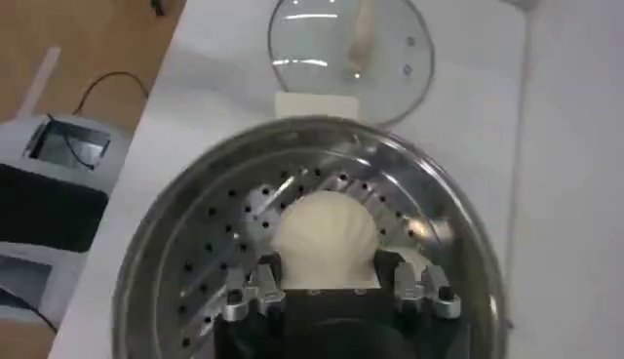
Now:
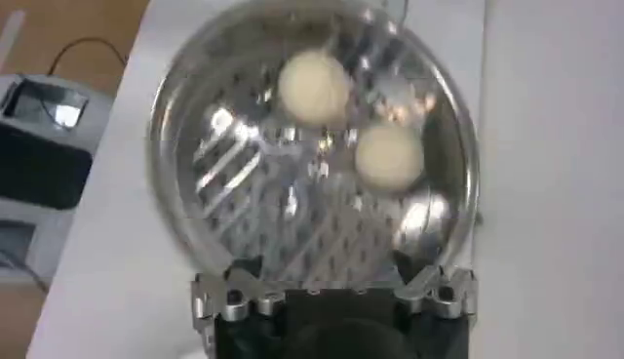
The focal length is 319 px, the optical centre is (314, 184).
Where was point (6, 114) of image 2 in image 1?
[31, 157]
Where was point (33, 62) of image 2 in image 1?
[63, 100]
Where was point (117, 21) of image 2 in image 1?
[144, 56]
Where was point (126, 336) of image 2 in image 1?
out of view
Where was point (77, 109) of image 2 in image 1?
[100, 147]
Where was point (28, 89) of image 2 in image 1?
[55, 128]
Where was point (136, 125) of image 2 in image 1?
[135, 207]
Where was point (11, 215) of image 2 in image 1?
[29, 255]
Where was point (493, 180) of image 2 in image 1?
[524, 274]
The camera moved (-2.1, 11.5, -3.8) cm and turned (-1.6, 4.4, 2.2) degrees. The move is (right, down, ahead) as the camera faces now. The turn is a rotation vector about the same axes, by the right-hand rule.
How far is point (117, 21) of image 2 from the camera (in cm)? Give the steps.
Same point in image 1: (144, 56)
Lens distortion: small
With the camera's turn undone = (144, 56) rotated by (1.6, -4.4, -2.2) degrees = (103, 47)
Disparity in y = 47 − 21 = 26 px
Pixels from centre = 47 − 184 = -137 px
Depth = (focal length × move down − pixels from centre × move ahead) / disparity = (319 × 11.5 − (-137) × (-3.8)) / 26 = (3668.5 − 520.6) / 26 = 3147.9 / 26 = 121.1 cm
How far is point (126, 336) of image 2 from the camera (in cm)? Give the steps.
Same point in image 1: out of view, so can't triangulate
Depth by eye ≈ 39.8 cm
